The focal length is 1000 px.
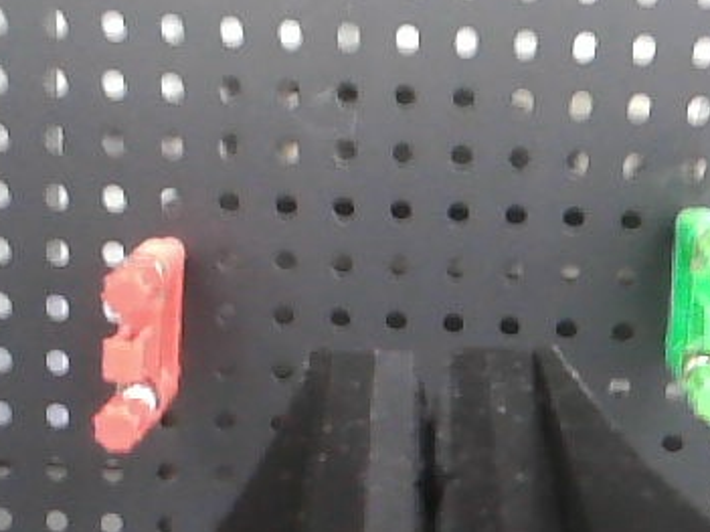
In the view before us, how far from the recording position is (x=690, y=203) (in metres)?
0.28

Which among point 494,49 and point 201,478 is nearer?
point 494,49

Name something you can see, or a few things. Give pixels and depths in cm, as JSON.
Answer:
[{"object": "red clip", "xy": [140, 338], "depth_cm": 26.4}]

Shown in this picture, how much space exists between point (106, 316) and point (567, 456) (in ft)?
0.74

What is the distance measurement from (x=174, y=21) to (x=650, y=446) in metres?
0.18

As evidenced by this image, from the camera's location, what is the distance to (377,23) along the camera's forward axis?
27.3 centimetres

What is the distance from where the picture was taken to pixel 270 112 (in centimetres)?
28.2

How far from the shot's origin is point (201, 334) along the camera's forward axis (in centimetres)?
29.7

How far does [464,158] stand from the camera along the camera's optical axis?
0.28 metres

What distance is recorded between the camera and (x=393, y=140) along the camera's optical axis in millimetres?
280

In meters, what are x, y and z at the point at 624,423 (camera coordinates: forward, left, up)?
(0.289, -0.077, -0.045)

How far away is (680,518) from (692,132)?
0.695 ft

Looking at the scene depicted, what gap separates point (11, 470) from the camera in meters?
0.31

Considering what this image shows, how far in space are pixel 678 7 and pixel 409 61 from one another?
0.247 feet

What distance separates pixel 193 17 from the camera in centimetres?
27.7

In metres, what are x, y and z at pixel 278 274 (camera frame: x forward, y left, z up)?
(0.292, 0.022, -0.002)

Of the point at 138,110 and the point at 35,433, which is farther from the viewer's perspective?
the point at 35,433
